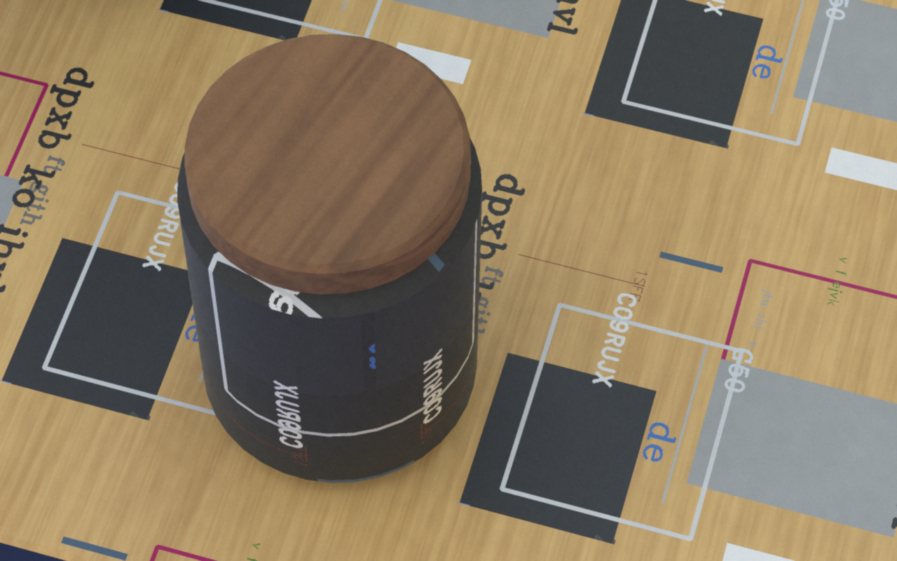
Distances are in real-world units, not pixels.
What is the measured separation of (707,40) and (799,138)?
0.163ft

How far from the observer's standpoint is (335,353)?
0.78 meters

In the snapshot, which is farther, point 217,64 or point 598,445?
point 217,64

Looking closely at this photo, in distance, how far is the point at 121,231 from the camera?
0.90 m

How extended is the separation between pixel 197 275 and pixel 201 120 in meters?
0.04

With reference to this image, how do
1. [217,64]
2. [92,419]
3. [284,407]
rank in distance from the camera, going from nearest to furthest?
[284,407]
[92,419]
[217,64]

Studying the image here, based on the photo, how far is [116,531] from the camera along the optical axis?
84.4 centimetres

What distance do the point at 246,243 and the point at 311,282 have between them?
0.02 meters

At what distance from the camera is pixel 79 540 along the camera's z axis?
2.766ft

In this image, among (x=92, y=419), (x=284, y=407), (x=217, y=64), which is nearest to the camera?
(x=284, y=407)

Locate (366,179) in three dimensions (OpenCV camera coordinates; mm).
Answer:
(-23, -28, 758)

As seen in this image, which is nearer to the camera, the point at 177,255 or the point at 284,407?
the point at 284,407

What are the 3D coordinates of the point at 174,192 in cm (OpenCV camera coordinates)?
(-9.1, -2.9, 90.7)

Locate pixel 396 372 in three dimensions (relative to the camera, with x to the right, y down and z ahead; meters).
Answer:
(-0.015, 0.027, 0.795)

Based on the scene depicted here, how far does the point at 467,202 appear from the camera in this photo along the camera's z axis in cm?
77.3

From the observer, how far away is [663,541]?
844 millimetres

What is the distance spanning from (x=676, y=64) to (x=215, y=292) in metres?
0.23

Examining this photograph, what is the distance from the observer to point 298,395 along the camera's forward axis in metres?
0.80

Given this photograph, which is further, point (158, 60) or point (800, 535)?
point (158, 60)

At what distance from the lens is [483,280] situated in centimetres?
89.1

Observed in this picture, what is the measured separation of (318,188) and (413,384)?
8.0 cm

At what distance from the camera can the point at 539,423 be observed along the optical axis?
864 millimetres

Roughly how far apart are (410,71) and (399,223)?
0.05 meters
